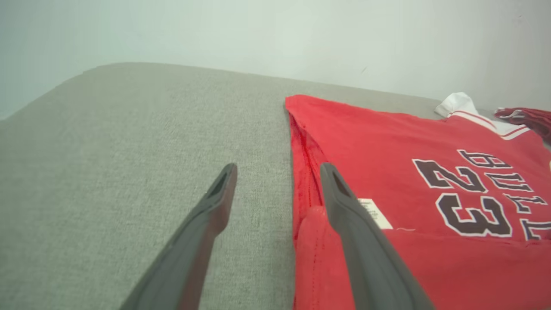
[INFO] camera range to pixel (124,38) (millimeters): 489
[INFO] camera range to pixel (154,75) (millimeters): 336
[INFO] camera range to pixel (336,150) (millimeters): 239
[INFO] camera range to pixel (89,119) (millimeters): 231
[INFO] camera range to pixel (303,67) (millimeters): 573
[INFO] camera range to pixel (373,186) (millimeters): 208
